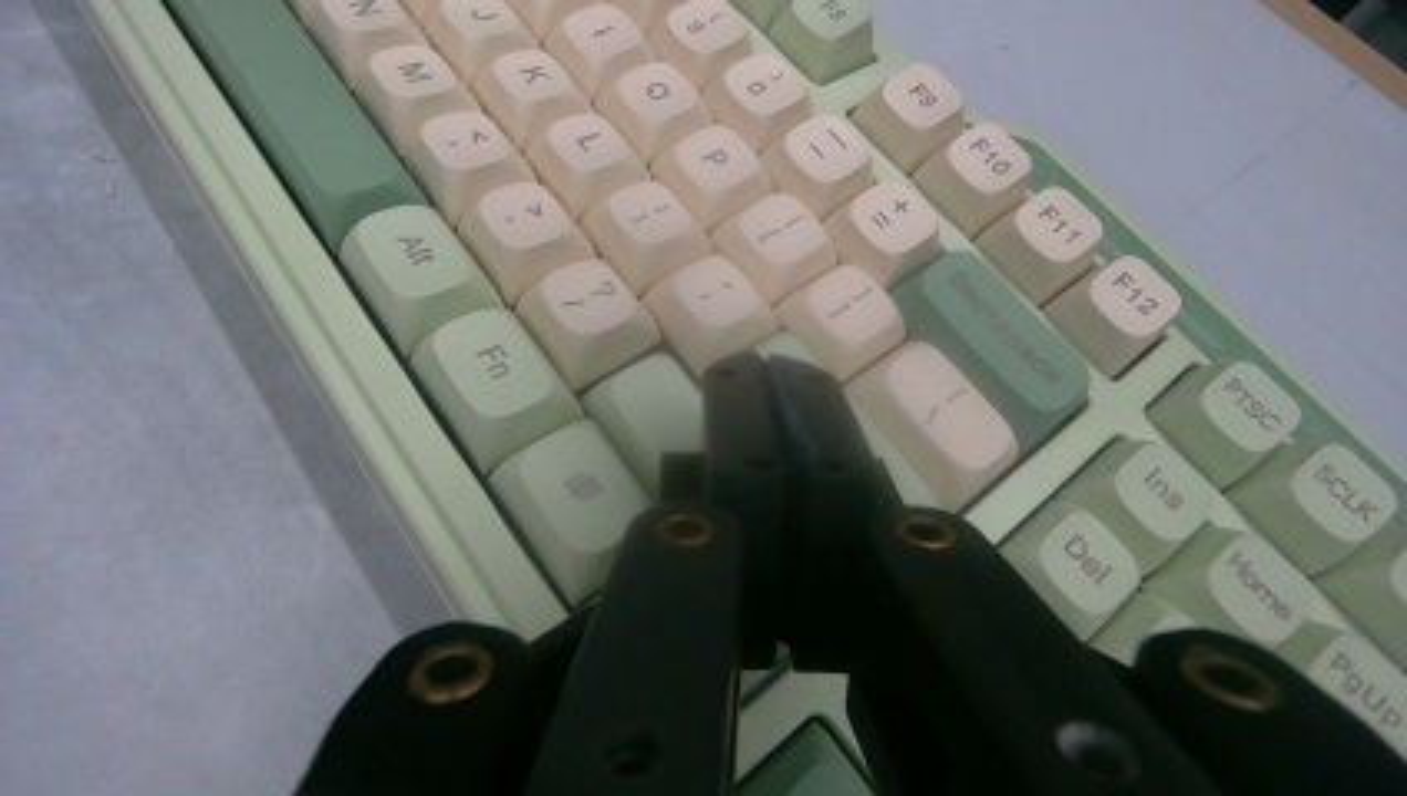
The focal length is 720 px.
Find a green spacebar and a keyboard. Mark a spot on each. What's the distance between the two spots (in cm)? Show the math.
Green spacebar: pixel (323, 147), depth: about 11.9 cm
Keyboard: pixel (555, 197), depth: about 12.9 cm
Offset in the image plane: about 3.7 cm
Depth offset = 12.9 - 11.9 = 1.0 cm
Total distance = sqrt(offset in the image plane^2 + depth offset^2) = sqrt(3.7^2 + 1.0^2) = 3.8 cm
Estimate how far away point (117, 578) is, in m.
0.107
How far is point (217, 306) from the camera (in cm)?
13.1
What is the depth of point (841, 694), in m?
0.097
